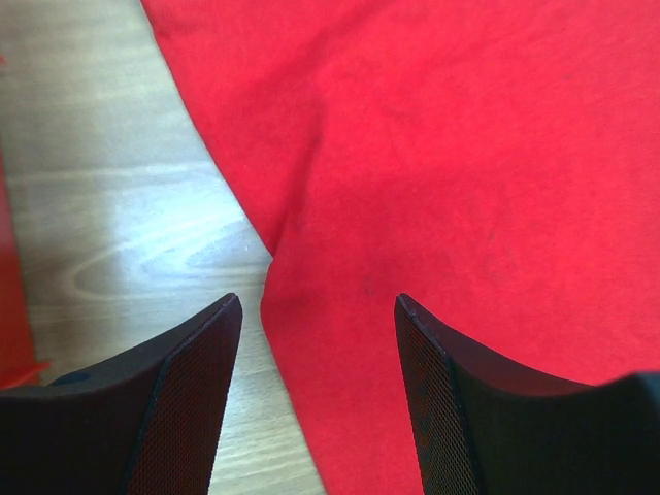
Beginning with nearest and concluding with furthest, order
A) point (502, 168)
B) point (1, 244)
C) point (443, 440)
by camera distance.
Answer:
point (443, 440), point (1, 244), point (502, 168)

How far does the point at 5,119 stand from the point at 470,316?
0.255m

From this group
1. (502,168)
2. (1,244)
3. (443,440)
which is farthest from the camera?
(502,168)

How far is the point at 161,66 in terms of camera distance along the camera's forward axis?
197 mm

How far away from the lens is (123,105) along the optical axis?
0.644ft

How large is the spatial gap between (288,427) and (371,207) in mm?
127

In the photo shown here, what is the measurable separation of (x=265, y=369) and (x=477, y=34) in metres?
0.212

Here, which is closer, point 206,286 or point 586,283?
point 206,286

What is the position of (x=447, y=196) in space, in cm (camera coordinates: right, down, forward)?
(6.2, -3.0, 21.8)

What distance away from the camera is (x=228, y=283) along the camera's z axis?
209 millimetres

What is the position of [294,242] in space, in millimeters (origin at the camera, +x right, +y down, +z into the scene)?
(-20, -5, 209)

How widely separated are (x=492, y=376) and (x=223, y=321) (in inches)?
3.14

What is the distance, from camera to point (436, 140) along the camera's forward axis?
215 mm

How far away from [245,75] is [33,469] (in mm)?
189

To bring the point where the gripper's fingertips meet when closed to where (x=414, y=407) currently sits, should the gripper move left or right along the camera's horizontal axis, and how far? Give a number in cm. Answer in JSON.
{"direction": "right", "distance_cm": 3.0}

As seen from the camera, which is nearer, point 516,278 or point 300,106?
point 300,106

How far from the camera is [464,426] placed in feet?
0.231

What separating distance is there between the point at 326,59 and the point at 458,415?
0.185 meters

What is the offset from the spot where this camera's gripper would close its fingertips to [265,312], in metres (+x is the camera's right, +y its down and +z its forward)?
(-0.028, 0.013, 0.060)

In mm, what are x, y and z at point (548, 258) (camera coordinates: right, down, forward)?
(122, 3, 227)

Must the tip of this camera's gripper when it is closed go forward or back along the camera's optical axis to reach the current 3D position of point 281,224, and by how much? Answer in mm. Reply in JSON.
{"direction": "forward", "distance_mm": 59}

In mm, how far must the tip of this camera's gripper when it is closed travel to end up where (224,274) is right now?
77

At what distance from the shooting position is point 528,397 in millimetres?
47

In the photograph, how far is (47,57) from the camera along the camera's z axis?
0.191m

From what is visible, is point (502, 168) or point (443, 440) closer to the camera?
point (443, 440)

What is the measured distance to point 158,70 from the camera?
7.76 inches

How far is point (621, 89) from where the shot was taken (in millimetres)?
226
